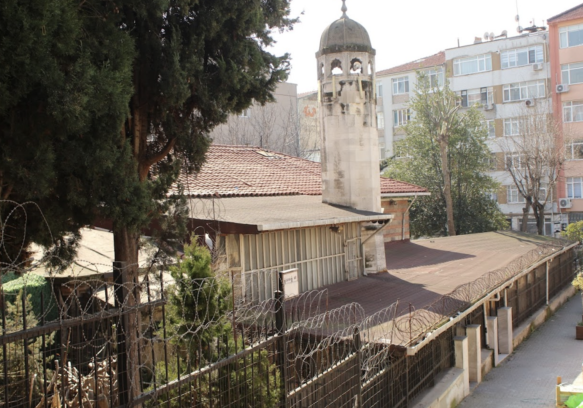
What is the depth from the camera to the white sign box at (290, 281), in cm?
613.3
